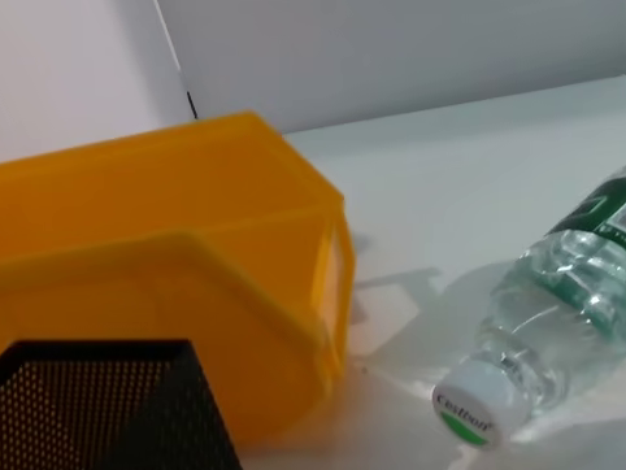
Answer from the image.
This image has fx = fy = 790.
what is distance of the yellow bin at (144, 260) to the camera
Reply in plain English. -> The depth is 30.0 cm.
So is the point at (434, 316) further from the camera than 93 cm, would you say? -> No.
What depth would a depth sensor at the camera report for the point at (490, 435)? Reply in plain English. -> It's about 29.0 cm away.
Tell me if the point at (208, 39) is farther away than the point at (50, 223). -> Yes.
Find out if the point at (312, 214) is farther than 80 cm from the camera -> No.
Report the depth value at the point at (248, 346). Reply in plain English. -> It's 32.1 cm away.
